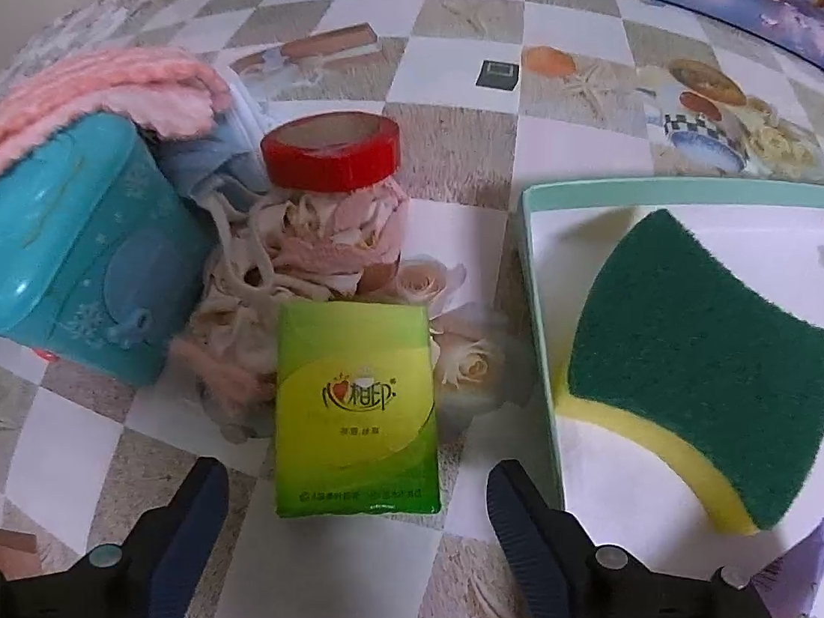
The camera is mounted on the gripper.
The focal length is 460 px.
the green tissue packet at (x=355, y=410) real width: 0.045 m
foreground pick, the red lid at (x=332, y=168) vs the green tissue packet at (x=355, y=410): the green tissue packet
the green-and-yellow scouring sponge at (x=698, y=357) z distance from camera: 0.106 m
